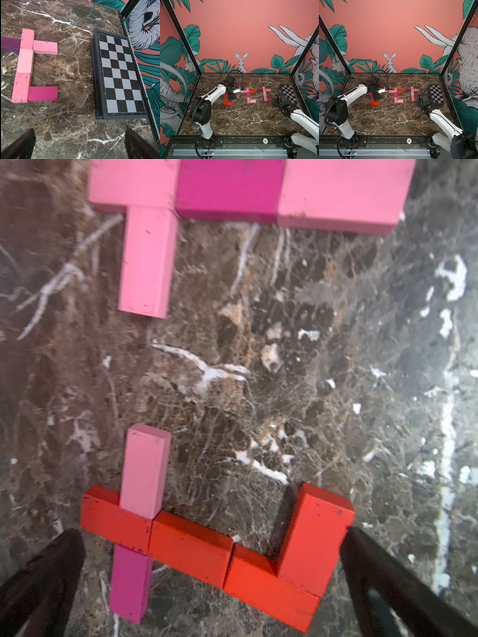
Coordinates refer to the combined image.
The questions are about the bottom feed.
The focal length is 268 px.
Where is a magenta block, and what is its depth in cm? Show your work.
Position in the image: (129, 585)
Opposite edges: (111, 582), (150, 586)
Apparent size = √((150 − 111)² + (586 − 582)²) = 39 px
Physical size ≈ 3.2 cm
Depth = focal length × physical size ÷ apparent size = 268 × 3.2 ÷ 39 = 22.0 cm
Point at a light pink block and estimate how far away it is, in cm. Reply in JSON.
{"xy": [145, 474], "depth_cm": 19.4}
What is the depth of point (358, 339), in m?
0.157
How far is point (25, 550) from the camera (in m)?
0.260
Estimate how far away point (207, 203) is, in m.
0.155
